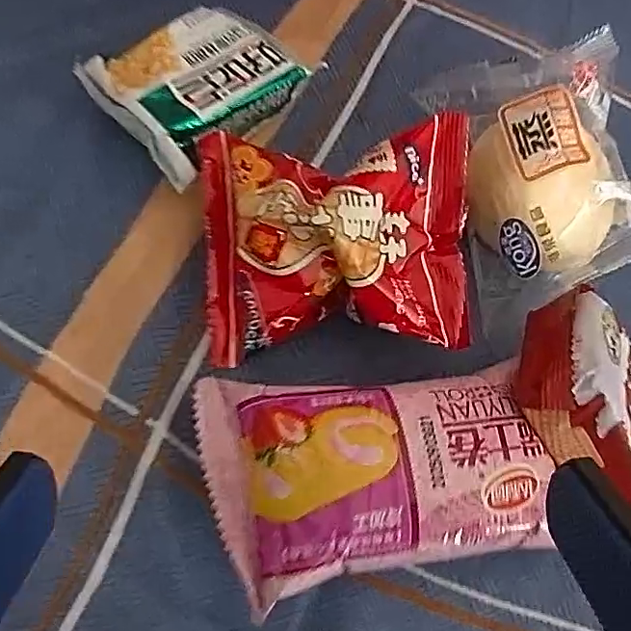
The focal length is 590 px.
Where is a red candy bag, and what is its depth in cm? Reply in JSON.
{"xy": [299, 243], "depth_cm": 16.5}
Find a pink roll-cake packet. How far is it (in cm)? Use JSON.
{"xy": [326, 482], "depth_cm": 13.5}
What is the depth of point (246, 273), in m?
0.171
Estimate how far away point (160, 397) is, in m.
0.173
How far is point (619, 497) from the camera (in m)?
0.085
